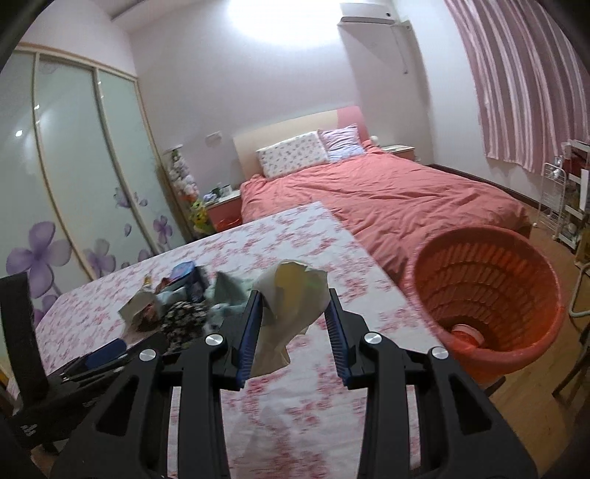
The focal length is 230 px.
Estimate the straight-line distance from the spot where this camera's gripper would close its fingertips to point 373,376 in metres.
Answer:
0.072

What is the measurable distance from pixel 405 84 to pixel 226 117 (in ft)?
7.410

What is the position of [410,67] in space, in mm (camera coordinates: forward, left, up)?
(2069, -1540, 2282)

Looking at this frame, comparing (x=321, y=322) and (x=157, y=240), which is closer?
(x=321, y=322)

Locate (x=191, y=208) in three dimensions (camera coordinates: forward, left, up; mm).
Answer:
(2262, 1110, 340)

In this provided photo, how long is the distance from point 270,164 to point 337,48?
65.87 inches

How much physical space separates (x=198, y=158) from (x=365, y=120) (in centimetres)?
196.4

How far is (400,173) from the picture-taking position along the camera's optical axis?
4.694ft

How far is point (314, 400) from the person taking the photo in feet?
0.541

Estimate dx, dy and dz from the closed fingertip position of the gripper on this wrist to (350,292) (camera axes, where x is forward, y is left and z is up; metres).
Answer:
(0.148, -0.069, -0.029)

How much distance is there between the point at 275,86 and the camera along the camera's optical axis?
2.045m

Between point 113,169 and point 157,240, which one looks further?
point 157,240

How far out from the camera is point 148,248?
164.5cm

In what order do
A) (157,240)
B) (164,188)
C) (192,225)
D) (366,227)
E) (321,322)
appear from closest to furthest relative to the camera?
(321,322) < (366,227) < (157,240) < (164,188) < (192,225)

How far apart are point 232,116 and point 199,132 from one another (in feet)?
1.294

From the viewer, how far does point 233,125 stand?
2.158m

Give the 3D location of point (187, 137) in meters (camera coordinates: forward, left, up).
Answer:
(2.111, 1.165, 1.111)

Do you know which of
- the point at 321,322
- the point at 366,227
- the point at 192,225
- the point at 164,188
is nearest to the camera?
the point at 321,322

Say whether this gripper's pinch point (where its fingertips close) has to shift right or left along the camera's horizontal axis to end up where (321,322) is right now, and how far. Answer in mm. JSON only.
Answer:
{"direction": "right", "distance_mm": 30}

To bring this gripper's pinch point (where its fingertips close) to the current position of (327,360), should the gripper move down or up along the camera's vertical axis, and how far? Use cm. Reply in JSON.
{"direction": "down", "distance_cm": 8.1}

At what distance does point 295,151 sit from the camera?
215.6cm

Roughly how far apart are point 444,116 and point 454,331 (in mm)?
2916

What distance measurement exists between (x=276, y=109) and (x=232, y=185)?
0.974m

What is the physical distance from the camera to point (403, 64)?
2.050m

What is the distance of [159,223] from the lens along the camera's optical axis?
1.899m

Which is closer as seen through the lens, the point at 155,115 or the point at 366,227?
the point at 366,227

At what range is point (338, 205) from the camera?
1205 mm
